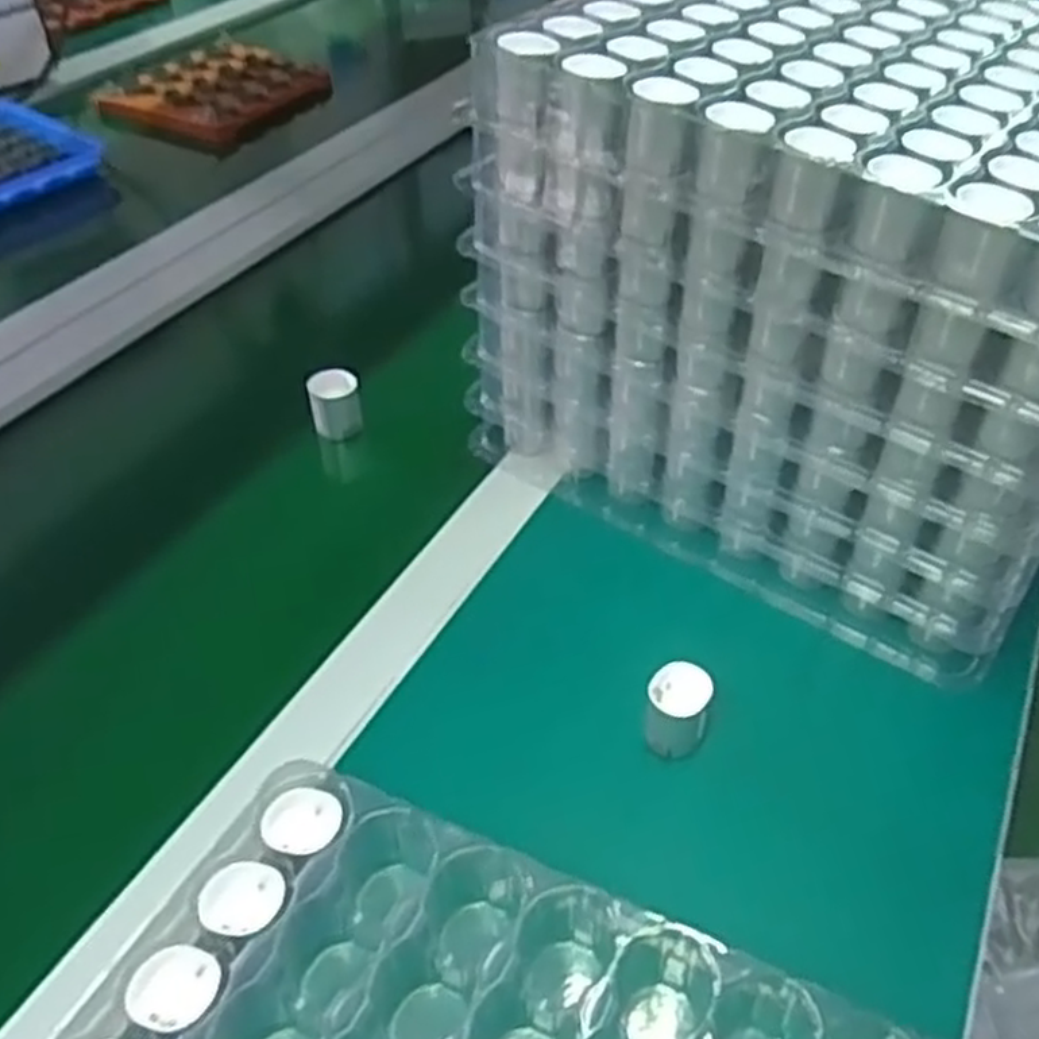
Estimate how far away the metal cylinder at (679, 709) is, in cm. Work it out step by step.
Endpoints: (679, 660), (679, 759)
Physical size ≈ 4.8 cm
Apparent size = 759 − 660 = 99 px
Focal length ≈ 1010 px
Depth = focal length × physical size / apparent size = 1010 × 4.8 / 99 = 49.0 cm
